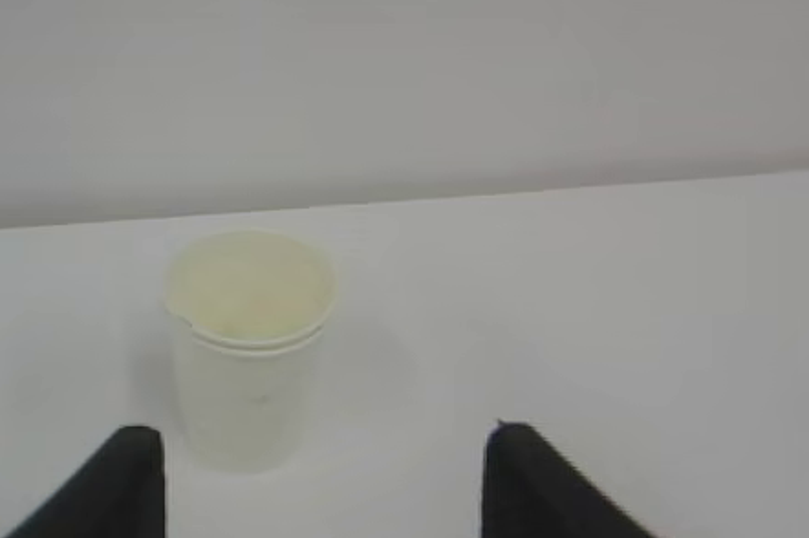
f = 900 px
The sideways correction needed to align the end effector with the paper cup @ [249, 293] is 1.2 inches to the left.
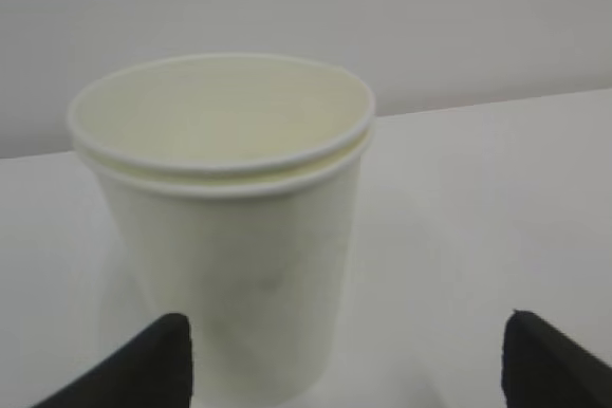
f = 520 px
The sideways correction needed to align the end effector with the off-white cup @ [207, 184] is 1.1 inches to the left.
